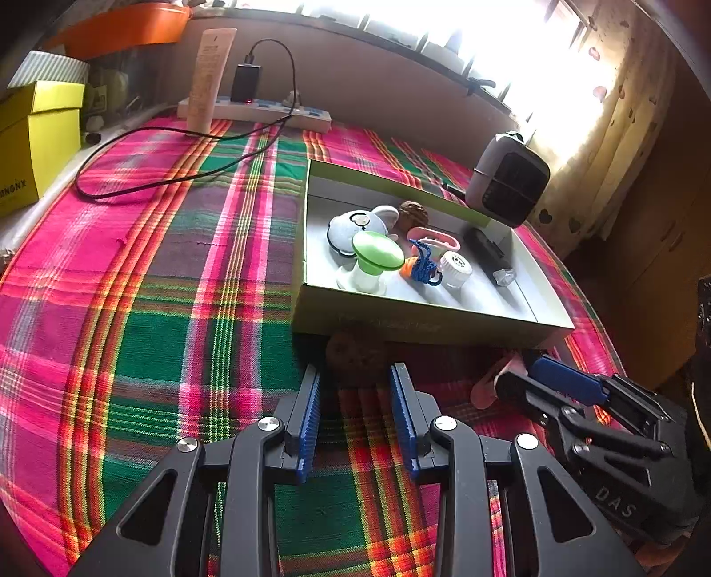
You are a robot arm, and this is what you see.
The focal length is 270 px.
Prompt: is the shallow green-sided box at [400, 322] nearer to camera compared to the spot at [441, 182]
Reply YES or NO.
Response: YES

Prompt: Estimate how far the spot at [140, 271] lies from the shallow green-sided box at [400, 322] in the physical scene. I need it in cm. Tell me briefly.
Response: Going straight from the shallow green-sided box at [400, 322] to the spot at [140, 271] covers 15.4cm.

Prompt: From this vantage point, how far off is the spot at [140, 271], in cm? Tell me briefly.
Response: The spot at [140, 271] appears at a camera distance of 12.5cm.

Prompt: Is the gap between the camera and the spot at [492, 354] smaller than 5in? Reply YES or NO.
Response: NO

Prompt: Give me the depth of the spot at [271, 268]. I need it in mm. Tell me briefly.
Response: The spot at [271, 268] appears at a camera distance of 162mm.

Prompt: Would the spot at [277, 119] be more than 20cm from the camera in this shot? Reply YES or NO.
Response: YES

